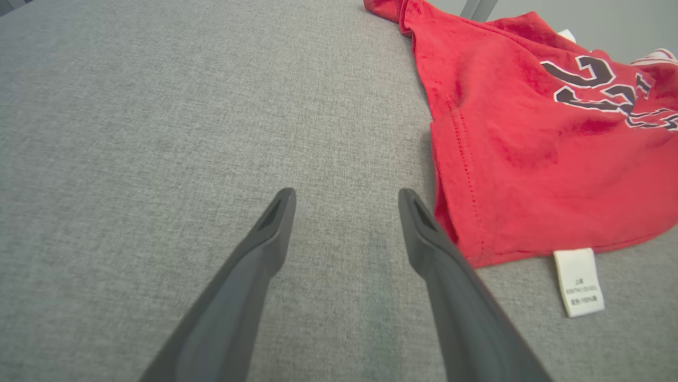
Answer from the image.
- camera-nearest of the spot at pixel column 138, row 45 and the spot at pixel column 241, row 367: the spot at pixel column 241, row 367
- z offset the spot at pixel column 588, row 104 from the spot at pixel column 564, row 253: 3 in
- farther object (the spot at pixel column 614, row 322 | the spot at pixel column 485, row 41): the spot at pixel column 485, row 41
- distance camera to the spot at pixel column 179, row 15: 8 in
